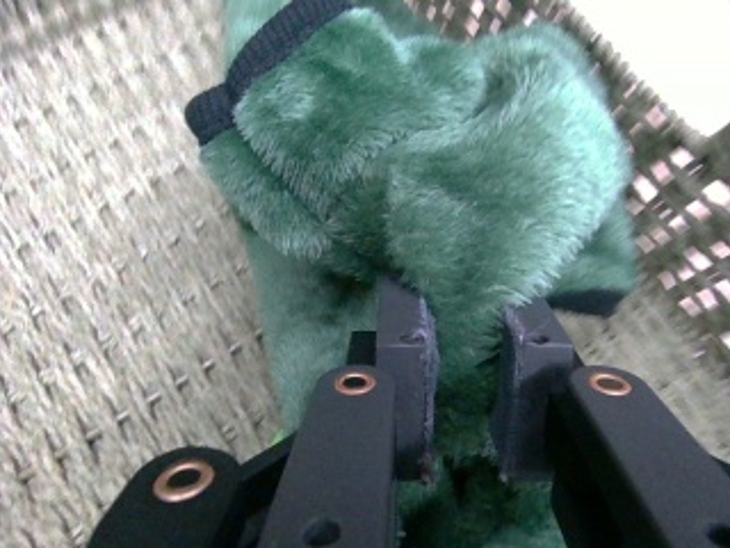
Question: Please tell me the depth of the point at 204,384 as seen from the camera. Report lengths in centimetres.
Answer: Roughly 17.3 centimetres from the viewpoint.

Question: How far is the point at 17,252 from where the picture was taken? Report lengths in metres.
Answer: About 0.189 metres.

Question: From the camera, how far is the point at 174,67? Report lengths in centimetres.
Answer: The depth is 21.3 centimetres.

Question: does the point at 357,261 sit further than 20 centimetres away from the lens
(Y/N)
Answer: N

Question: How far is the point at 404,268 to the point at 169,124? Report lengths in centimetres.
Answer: Around 15.0 centimetres, point to point.

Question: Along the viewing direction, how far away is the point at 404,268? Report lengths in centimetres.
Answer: 9.6 centimetres, roughly.

